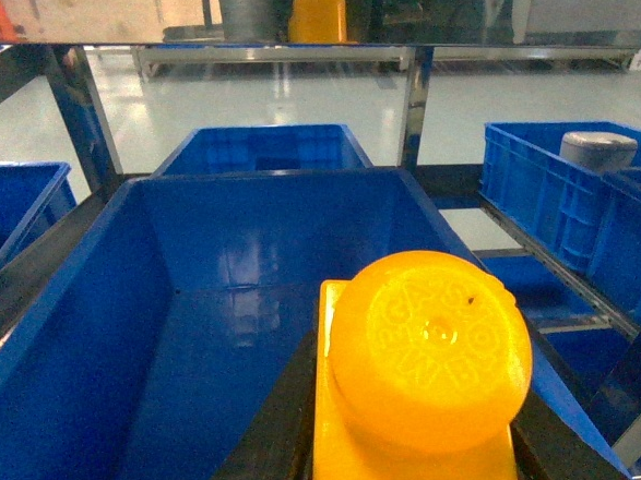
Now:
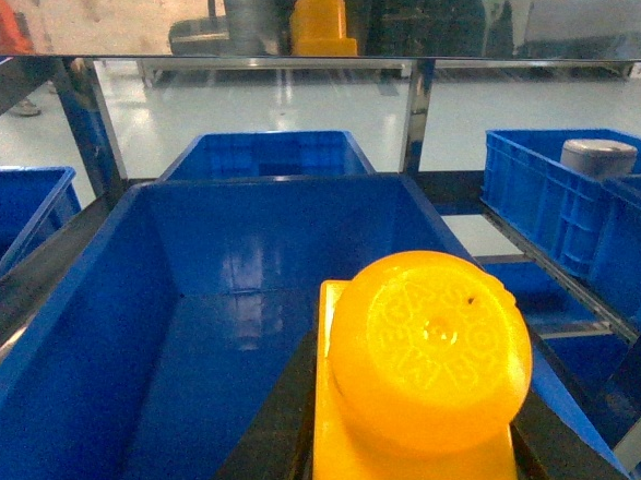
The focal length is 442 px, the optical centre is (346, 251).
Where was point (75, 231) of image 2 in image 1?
[69, 227]
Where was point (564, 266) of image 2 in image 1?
[563, 260]
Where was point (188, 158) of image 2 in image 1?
[183, 153]
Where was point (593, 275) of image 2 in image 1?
[592, 269]
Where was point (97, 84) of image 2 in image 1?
[91, 78]
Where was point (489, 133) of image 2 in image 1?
[488, 126]
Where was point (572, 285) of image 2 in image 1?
[572, 279]
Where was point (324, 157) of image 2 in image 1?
[322, 151]
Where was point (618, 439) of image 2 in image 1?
[618, 435]
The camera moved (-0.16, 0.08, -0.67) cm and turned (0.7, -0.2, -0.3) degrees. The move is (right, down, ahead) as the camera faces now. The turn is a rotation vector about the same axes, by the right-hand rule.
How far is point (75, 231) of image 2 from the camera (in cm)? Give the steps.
Match in image 1: (69, 227)
Lens distortion: small
With the camera's turn undone = (69, 227) rotated by (-0.7, 0.2, 0.3) degrees = (71, 231)
Parallax in x = 71 − 75 = -4 px, too small to triangulate
Depth ≈ 79.0 cm
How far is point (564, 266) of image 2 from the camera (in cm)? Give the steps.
Match in image 1: (563, 260)
Lens distortion: small
With the camera's turn undone = (563, 260) rotated by (-0.7, 0.2, 0.3) degrees = (565, 267)
Parallax in x = 565 − 564 = 1 px, too small to triangulate
Depth ≈ 73.0 cm
